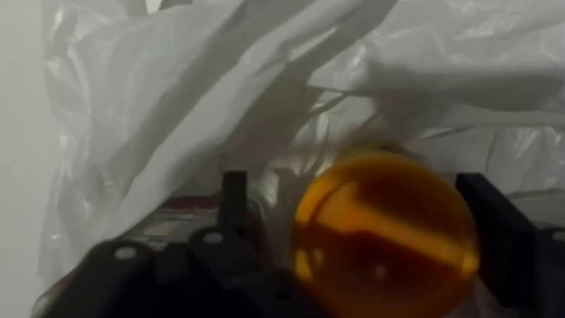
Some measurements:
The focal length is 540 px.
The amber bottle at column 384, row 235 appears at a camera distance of 0.15 m.
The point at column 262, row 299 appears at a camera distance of 0.09 m.
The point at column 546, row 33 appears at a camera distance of 0.16 m.
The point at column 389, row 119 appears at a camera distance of 0.19 m.
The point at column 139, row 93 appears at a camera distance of 0.14 m.
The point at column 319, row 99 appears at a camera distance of 0.19 m.
